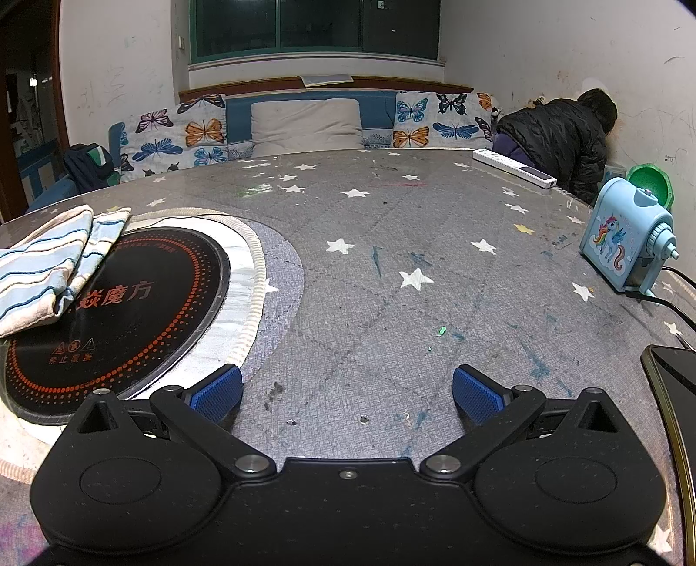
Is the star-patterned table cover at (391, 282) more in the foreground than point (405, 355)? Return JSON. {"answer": false}
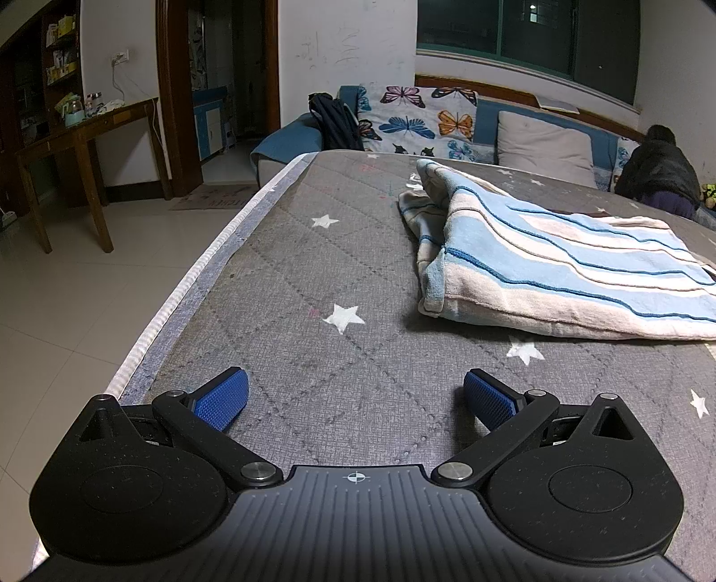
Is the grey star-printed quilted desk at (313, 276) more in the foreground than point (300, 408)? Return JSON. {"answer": false}
